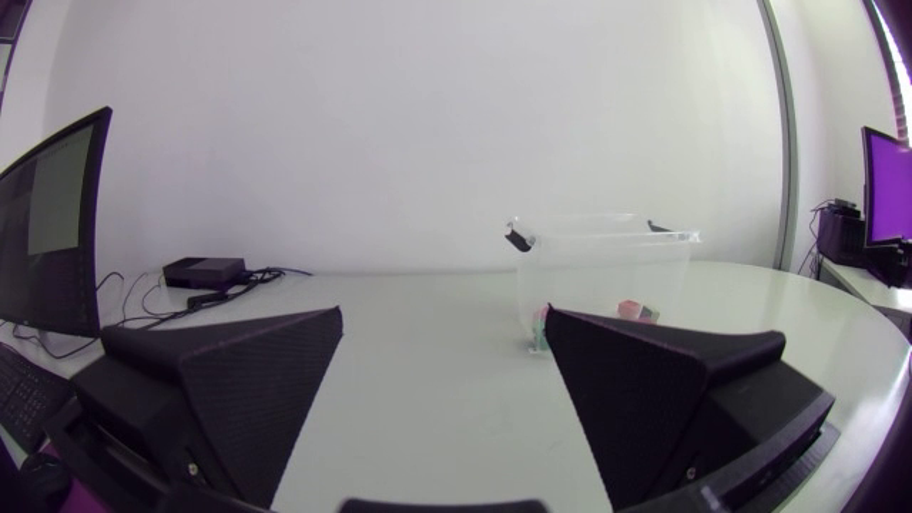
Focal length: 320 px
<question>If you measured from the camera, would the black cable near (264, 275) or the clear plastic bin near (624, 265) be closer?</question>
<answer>clear plastic bin</answer>
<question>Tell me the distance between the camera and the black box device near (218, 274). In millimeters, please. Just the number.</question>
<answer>643</answer>
